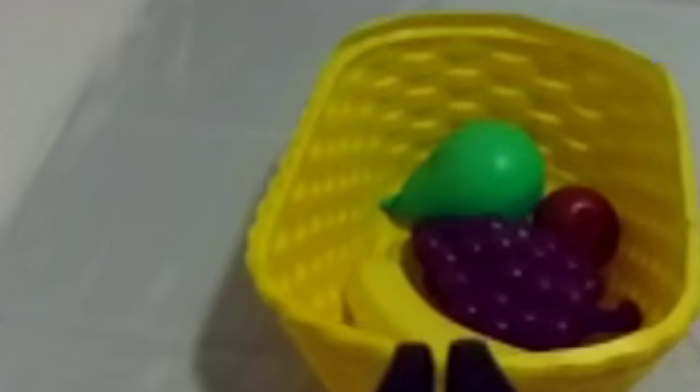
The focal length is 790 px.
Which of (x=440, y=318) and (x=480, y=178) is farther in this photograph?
(x=480, y=178)

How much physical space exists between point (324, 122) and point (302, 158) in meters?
0.036

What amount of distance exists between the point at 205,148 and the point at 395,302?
0.208 m

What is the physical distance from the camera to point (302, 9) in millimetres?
641

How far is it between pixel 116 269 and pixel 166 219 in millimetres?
47

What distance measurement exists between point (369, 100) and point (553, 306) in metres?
0.156

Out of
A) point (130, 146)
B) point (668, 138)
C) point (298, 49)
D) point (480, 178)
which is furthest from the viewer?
point (298, 49)

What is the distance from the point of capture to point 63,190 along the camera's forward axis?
507 millimetres

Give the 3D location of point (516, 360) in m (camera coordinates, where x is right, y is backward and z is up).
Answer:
(0.057, -0.261, -0.057)

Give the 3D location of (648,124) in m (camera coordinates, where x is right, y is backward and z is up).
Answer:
(0.154, -0.384, 0.037)

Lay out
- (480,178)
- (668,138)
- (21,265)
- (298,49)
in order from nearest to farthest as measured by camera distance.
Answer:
(668,138) → (480,178) → (21,265) → (298,49)

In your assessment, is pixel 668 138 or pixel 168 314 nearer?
pixel 668 138

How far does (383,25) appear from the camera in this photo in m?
0.421

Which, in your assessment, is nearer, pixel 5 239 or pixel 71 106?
pixel 5 239

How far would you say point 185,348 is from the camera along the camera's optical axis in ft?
1.335

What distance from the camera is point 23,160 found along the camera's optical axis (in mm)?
513

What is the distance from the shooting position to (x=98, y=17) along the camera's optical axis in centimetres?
59.2

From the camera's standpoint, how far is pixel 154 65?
60.0 centimetres

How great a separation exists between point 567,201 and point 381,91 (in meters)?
0.119

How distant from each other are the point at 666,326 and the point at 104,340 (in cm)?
29.4

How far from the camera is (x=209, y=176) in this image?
50.3 cm

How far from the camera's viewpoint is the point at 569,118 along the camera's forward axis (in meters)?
0.435

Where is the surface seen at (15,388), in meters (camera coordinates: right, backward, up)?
(-0.186, -0.395, -0.106)
